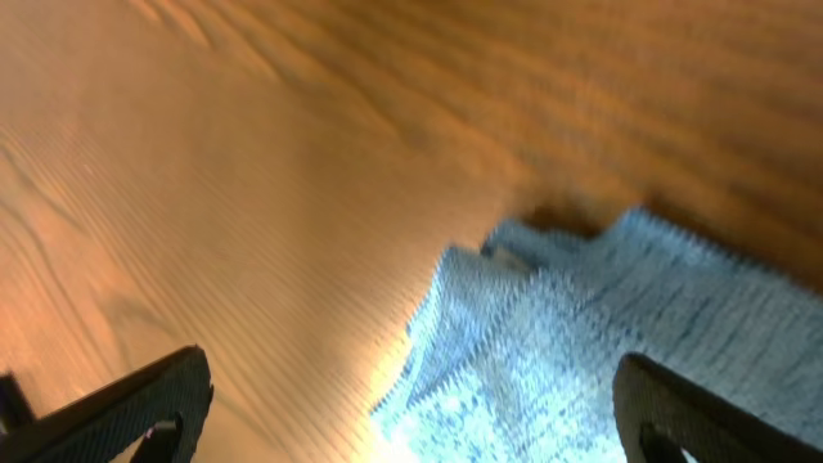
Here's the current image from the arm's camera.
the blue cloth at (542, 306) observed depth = 0.124 meters
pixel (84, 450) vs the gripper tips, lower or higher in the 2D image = lower
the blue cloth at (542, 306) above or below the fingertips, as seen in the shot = above
